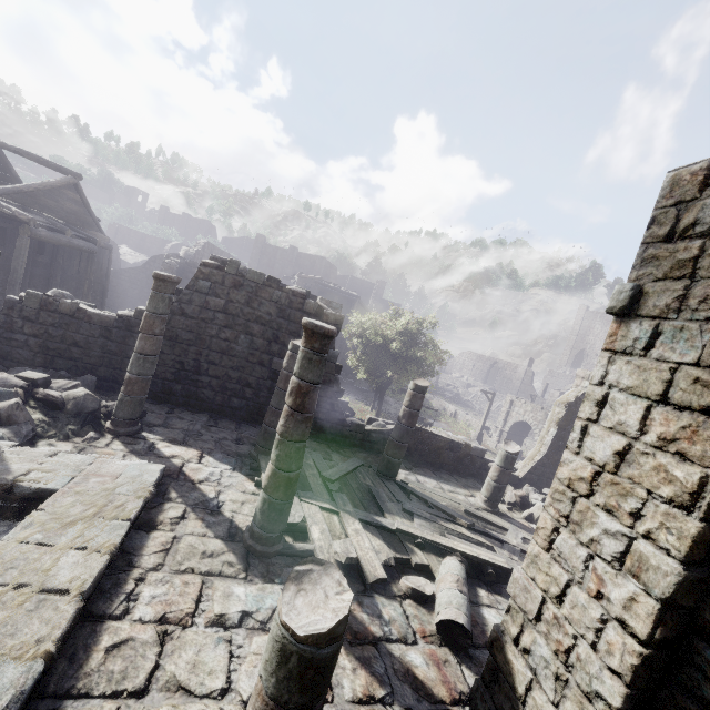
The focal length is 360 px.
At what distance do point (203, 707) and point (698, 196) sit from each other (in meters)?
6.73

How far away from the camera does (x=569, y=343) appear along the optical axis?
66125 mm

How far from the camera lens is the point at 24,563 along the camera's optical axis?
4.11 metres

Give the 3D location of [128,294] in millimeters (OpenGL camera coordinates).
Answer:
(-20590, 5487, -32219)

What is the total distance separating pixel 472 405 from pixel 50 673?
4879 cm

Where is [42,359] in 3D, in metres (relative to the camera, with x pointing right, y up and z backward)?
(-9.00, -0.14, -10.23)

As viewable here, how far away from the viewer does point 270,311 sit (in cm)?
1147

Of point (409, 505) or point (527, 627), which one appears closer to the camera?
point (527, 627)

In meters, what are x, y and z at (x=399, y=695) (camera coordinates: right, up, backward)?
(0.55, -4.20, -4.38)

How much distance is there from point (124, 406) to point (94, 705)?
6.24m

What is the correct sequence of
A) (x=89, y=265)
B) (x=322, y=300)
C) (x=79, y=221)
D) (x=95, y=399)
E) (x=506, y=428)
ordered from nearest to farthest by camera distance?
(x=95, y=399) < (x=322, y=300) < (x=89, y=265) < (x=79, y=221) < (x=506, y=428)

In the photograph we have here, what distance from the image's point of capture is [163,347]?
10.9 m

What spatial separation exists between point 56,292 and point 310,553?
10113mm

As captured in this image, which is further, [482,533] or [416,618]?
[482,533]

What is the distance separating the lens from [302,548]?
625 cm

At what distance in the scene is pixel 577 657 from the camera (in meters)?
3.11

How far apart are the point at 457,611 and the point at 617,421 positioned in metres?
4.06

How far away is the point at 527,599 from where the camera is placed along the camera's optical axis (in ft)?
12.3

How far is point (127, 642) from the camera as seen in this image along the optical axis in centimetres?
394

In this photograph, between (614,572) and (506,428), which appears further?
(506,428)

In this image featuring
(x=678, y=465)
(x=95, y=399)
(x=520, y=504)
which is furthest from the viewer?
(x=520, y=504)

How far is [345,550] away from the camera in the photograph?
20.1 feet

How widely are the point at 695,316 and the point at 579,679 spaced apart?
3.22 metres
